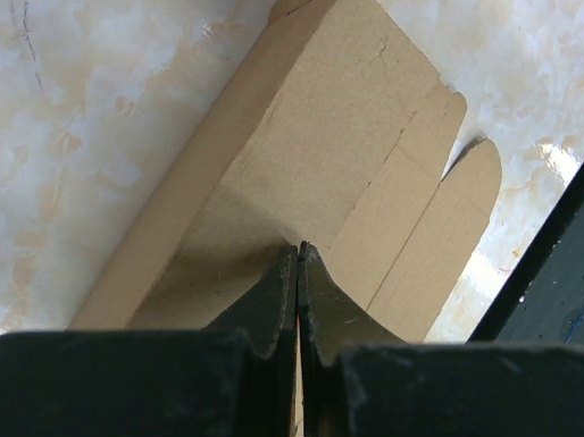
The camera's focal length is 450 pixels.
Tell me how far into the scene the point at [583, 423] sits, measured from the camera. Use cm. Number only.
3

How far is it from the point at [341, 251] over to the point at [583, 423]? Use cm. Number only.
23

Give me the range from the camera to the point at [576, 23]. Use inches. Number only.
12

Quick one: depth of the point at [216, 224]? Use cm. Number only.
14

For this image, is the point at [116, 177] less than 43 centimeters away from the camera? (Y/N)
Y

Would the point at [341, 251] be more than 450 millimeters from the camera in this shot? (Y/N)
N

